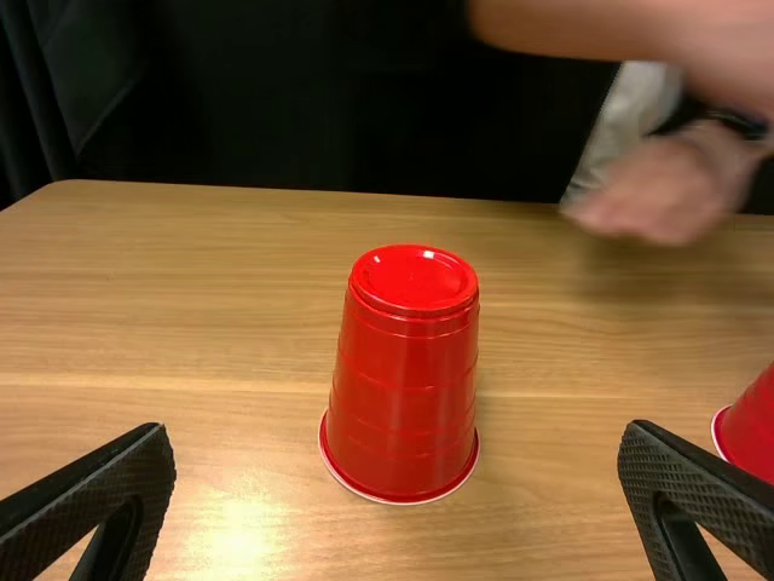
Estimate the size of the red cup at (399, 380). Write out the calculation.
Physical span ≈ 13.6 cm
Edges: (399, 246), (399, 504)
Apparent span = 504 - 246 = 258 px
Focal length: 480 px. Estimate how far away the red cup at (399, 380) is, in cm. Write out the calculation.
Distance from the camera = focal length * physical span / apparent span = 480 * 13.6 / 258 = 25.3 cm
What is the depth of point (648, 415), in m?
0.314
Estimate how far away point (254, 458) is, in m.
0.269
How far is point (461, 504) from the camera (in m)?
0.252
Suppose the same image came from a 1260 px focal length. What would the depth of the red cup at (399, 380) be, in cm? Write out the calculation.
Distance from the camera = focal length * physical span / apparent span = 1260 * 13.6 / 258 = 66.4 cm
